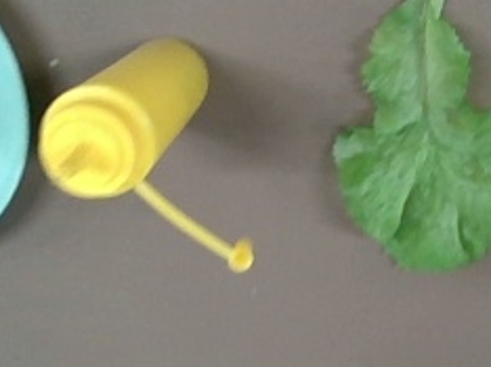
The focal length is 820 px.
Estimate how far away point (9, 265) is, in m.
0.51
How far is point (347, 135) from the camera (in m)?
0.47
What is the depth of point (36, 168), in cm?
48.8
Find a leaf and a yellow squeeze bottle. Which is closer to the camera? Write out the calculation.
Leaf: at (443, 181), depth: about 46.8 cm
Yellow squeeze bottle: at (114, 124), depth: about 32.1 cm
Compare the depths: 32.1 < 46.8
Closer: yellow squeeze bottle
